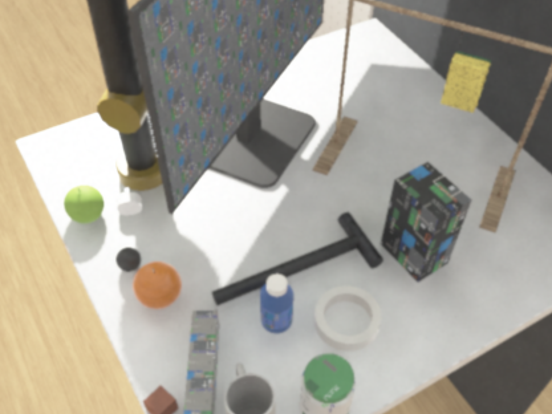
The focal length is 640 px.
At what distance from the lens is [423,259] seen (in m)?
0.997

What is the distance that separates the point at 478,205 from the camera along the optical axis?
115.5 centimetres

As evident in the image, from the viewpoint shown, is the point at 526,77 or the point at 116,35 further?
the point at 526,77

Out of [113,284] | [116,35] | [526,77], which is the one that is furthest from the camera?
[526,77]

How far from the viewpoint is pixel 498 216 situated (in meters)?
1.121

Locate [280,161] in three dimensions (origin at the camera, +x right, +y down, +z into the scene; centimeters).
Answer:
(0.9, -8.6, 121.0)

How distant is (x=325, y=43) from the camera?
1.467 metres

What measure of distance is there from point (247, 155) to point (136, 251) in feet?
0.984

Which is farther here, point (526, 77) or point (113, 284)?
point (526, 77)

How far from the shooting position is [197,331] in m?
0.934

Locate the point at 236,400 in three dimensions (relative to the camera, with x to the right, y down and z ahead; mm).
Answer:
(-53, 263, 858)

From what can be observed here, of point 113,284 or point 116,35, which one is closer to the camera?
point 116,35

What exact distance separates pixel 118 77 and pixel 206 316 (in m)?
0.391

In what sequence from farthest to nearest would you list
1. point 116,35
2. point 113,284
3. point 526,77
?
point 526,77 → point 113,284 → point 116,35

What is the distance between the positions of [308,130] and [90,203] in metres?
0.442

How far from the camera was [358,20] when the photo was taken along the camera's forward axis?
220.4 cm

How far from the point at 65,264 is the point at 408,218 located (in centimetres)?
150.7

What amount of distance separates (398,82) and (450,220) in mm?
517

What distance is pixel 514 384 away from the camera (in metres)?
1.588

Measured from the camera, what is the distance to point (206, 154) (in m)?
1.055

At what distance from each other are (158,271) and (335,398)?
0.340 meters

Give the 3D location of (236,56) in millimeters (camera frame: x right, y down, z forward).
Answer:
(-62, -240, 1032)

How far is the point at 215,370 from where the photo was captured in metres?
0.920
